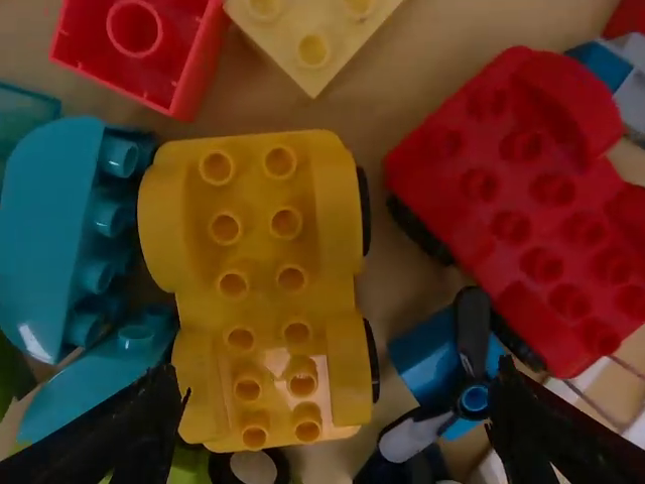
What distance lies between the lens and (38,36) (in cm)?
11.7

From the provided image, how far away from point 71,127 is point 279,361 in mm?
80

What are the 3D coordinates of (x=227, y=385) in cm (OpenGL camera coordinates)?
(-2.9, -3.9, -10.9)

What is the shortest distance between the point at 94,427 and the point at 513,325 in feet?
0.363

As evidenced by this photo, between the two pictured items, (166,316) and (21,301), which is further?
(166,316)

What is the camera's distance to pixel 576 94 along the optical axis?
10.7 cm

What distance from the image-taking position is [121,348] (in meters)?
0.109

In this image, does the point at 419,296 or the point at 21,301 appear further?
the point at 419,296

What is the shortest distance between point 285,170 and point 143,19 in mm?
53

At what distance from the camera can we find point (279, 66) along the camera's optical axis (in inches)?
4.08

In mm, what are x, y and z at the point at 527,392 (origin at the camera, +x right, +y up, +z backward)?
(39, -29, -78)

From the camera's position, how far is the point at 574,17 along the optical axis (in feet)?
0.417

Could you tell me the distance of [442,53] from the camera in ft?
0.415

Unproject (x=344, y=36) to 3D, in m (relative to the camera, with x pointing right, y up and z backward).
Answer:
(0.003, 0.056, -0.106)

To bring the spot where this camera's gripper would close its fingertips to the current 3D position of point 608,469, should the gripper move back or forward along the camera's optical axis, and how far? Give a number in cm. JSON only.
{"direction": "back", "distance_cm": 3.9}

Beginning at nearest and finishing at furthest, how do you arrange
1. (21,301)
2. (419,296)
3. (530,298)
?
1. (21,301)
2. (530,298)
3. (419,296)

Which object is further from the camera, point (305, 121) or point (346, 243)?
point (305, 121)

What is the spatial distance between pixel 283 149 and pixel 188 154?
2.5cm

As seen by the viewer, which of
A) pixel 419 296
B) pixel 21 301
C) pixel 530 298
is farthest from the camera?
pixel 419 296

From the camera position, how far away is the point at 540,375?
0.145 m

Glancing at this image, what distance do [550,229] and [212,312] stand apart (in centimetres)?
10.2

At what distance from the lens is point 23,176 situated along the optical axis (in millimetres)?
95

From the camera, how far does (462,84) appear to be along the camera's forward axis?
0.129 metres

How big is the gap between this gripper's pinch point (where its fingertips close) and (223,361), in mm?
33

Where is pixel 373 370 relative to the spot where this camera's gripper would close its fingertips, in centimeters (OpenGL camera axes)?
(1.1, 0.0, -1.5)

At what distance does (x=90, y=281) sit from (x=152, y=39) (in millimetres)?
65

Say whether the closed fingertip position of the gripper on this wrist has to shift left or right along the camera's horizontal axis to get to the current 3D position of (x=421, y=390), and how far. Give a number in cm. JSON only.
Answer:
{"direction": "right", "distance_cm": 2.7}
